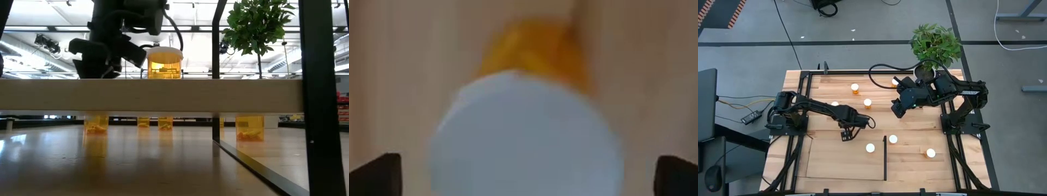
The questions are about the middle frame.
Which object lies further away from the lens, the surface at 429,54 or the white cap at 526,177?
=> The surface at 429,54, I'd say.
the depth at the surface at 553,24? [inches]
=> It's about 6.1 inches away.
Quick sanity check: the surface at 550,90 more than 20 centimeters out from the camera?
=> Nope
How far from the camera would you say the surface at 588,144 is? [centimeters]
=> It's roughly 9.7 centimeters from the lens.
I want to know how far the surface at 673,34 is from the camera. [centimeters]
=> Close to 15.3 centimeters.
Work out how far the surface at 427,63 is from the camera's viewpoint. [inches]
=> 6.5 inches, roughly.
